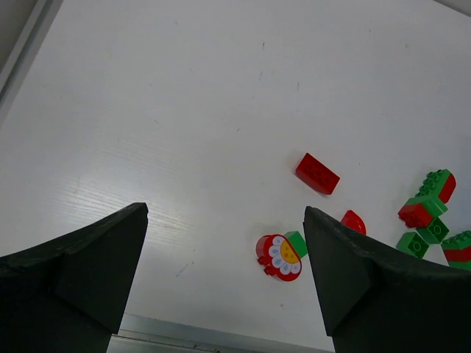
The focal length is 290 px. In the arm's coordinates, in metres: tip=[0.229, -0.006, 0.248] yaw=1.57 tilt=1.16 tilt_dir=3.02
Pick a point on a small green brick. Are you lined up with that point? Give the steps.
Small green brick: pixel (411, 244)
Spot straight below the gripper: (184, 237)
Gap right in the picture ≈ 0.337 m
Gap up in the picture ≈ -0.006 m
Picture right, in the arm's axes = (cos(yaw), sin(yaw)) = (cos(1.57), sin(1.57)) = (0.001, 1.000)
Picture up, in the arm's axes = (-sin(yaw), cos(yaw)) = (-1.000, 0.001)
Move = gap right × picture right + gap up × picture up = 0.337 × (0.001, 1.000) + (-0.006) × (-1.000, 0.001) = (0.006, 0.337) m
New position = tip + move = (0.229, -0.006) + (0.006, 0.337) = (0.235, 0.331) m
Length of the move = √(0.006² + 0.337²) = 0.337 m
Lined up (within 0.02 m)? 0.337 ≥ 0.02, so no
